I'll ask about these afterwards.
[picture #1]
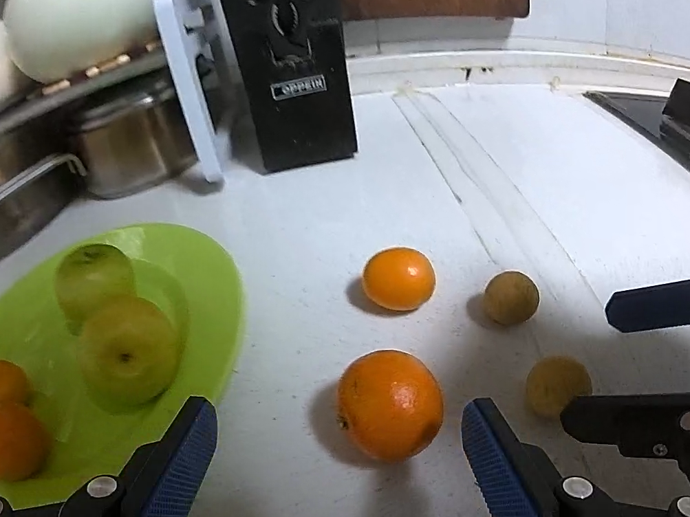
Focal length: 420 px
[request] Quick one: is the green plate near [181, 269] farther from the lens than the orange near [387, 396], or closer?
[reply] Farther
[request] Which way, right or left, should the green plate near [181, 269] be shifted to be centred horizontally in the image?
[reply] Right
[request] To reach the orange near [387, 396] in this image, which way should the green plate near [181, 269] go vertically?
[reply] Down
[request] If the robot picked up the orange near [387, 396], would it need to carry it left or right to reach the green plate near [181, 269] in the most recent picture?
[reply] Left
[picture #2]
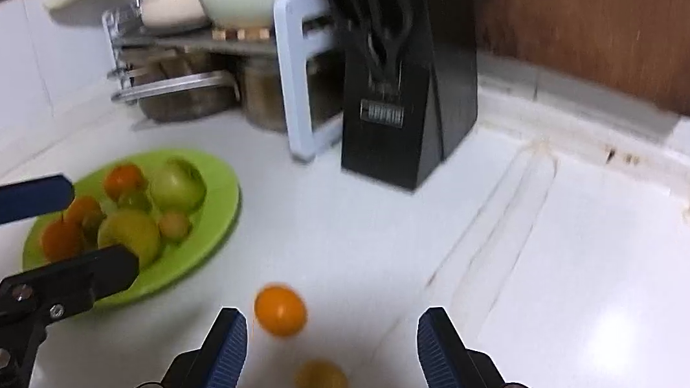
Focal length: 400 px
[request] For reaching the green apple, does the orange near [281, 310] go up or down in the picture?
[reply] Up
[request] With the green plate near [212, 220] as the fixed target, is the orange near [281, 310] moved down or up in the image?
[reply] Up
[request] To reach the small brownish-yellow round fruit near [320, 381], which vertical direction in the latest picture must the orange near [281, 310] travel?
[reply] Down
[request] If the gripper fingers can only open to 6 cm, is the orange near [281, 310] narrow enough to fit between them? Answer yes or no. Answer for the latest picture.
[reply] Yes
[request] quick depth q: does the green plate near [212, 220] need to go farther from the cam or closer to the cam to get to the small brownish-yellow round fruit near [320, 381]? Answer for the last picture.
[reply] Closer
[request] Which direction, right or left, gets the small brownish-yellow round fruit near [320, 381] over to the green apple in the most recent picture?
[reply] Left
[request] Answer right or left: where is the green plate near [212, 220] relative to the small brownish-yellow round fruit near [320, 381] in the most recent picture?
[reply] Left
